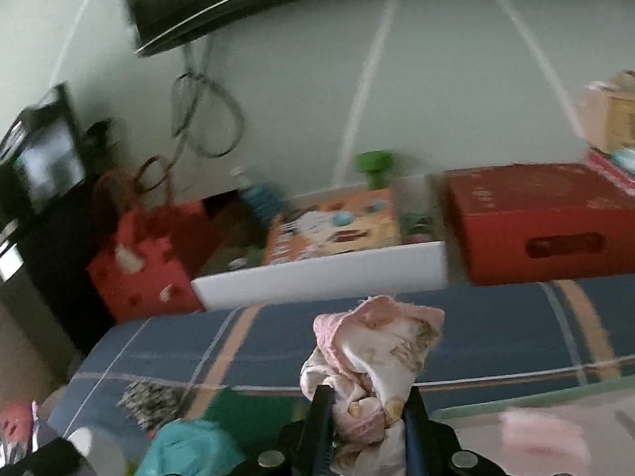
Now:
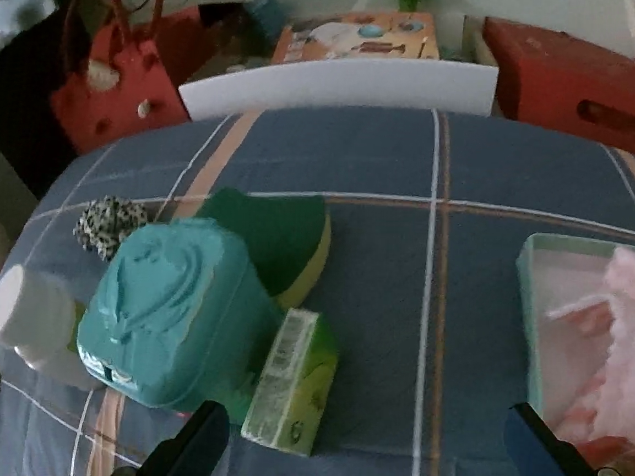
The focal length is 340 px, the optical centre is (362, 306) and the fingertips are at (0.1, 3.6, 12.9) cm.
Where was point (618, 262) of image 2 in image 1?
[508, 422]
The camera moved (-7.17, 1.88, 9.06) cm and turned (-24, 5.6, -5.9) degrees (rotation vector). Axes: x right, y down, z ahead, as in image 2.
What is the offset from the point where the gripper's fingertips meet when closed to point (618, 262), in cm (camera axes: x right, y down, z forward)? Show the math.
Match in image 1: (508, 422)
Lens distortion: too large to triangulate
Depth ~ 17.0 cm
Right of the camera ~ 16.3 cm
Down from the camera ~ -2.8 cm
Offset = (right, down, depth) - fingertips = (16.3, -2.8, 17.0) - (0.1, 3.6, 12.9) = (16.2, -6.4, 4.1) cm
Between the fingers? no
